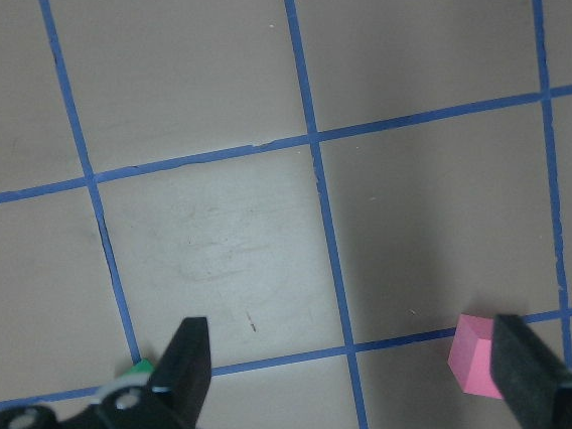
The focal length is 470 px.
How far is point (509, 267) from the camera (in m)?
0.504
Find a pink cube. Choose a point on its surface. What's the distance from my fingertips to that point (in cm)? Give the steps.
Where the fingertips would meet: at (350, 324), depth ≈ 15.9 cm
Pink cube: at (470, 354), depth ≈ 46.2 cm
Forward = object depth - fingertip depth = 46.2 - 15.9 = 30.3 cm
Right of the fingertips ≈ 14.0 cm
Down from the fingertips ≈ 10.4 cm
Total distance = sqrt(forward^2 + right^2 + down^2) = sqrt(30.3^2 + 14.0^2 + 10.4^2) = 35.0 cm
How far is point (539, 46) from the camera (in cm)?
46.1
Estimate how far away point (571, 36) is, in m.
0.459
